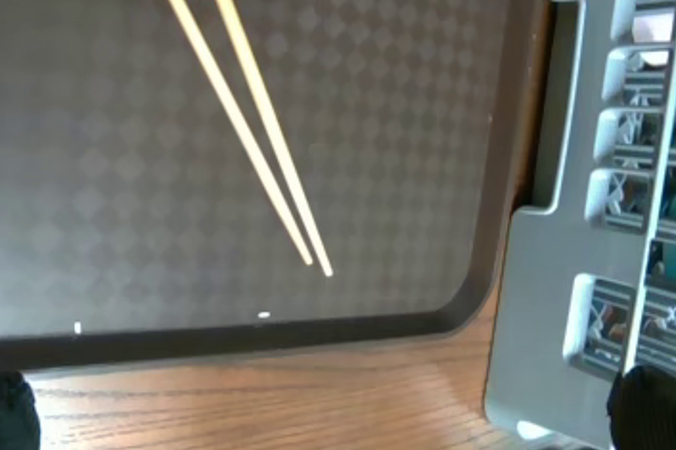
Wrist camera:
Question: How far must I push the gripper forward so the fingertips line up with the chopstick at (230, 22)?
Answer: Approximately 9.8 in.

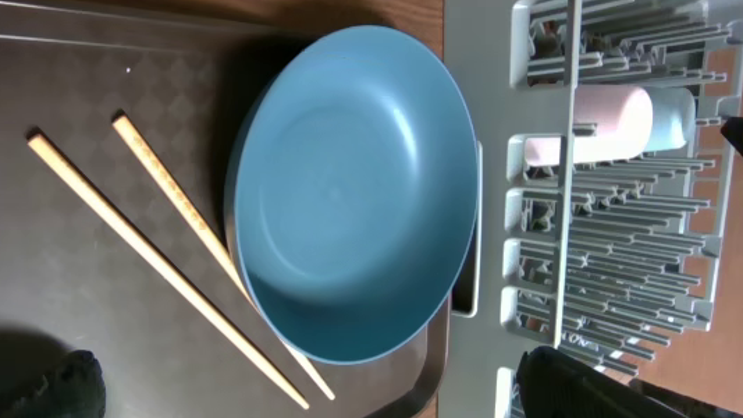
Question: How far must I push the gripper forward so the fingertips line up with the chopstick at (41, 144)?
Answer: Approximately 4.9 in.

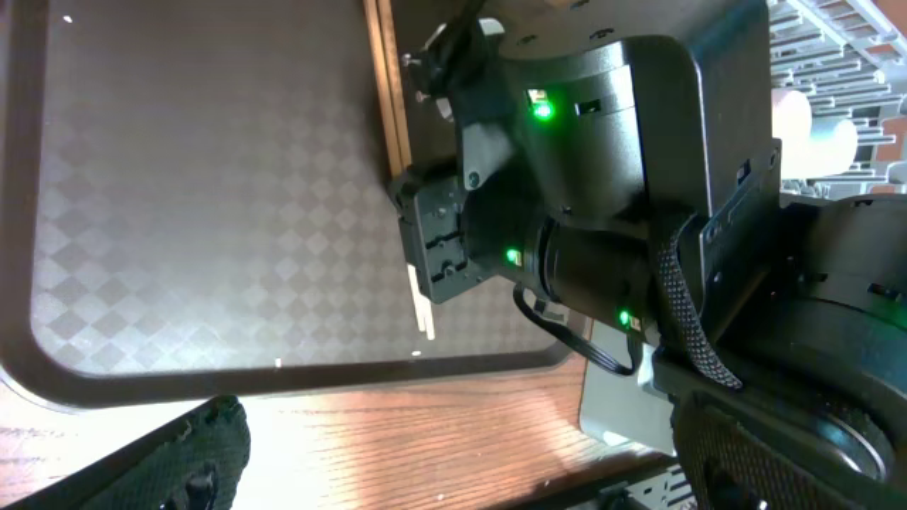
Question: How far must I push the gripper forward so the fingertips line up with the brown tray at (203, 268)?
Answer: Approximately 6.4 in.

